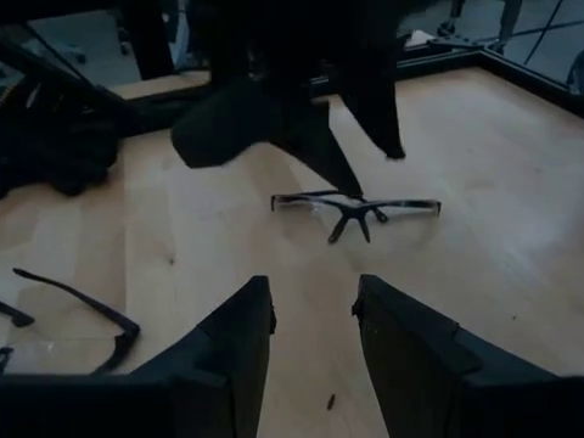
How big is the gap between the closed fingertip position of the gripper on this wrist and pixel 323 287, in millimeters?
191

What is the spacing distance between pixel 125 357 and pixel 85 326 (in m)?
0.046

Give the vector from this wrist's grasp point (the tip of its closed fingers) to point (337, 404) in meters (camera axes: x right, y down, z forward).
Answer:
(0.021, 0.089, 0.121)

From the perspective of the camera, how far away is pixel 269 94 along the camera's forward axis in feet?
0.647

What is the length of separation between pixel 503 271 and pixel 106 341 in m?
0.293

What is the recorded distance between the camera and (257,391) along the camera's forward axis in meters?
0.084

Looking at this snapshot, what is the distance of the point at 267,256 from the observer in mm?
324

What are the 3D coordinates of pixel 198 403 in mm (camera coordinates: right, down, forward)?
(-11, 21, 44)

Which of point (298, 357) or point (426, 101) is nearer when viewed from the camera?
point (298, 357)

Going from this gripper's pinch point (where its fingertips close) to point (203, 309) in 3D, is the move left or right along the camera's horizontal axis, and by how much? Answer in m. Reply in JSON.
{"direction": "left", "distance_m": 0.070}

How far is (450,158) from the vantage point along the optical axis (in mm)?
420

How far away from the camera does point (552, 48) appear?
2.749 metres

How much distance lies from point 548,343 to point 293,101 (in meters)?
0.219

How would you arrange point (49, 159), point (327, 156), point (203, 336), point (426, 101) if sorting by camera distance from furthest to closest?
point (426, 101) > point (49, 159) > point (327, 156) > point (203, 336)

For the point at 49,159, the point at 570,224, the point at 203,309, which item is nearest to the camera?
the point at 203,309

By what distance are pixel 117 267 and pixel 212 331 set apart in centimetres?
28.4

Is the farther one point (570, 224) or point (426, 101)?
point (426, 101)

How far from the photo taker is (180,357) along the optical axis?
0.202 ft

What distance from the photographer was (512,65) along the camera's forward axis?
0.549 meters

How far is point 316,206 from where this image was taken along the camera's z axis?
1.216 ft

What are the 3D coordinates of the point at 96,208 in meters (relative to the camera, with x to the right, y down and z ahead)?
(-0.195, -0.010, 0.384)

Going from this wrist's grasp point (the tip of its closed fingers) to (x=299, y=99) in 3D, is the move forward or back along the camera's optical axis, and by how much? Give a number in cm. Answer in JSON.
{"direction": "forward", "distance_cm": 9.9}

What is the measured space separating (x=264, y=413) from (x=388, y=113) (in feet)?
0.646

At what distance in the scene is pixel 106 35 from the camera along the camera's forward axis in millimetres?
3334

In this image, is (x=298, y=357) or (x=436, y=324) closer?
(x=436, y=324)

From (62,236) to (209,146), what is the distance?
0.822 ft

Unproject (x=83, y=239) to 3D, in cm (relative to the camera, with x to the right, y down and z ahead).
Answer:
(-19.1, 1.8, 35.0)
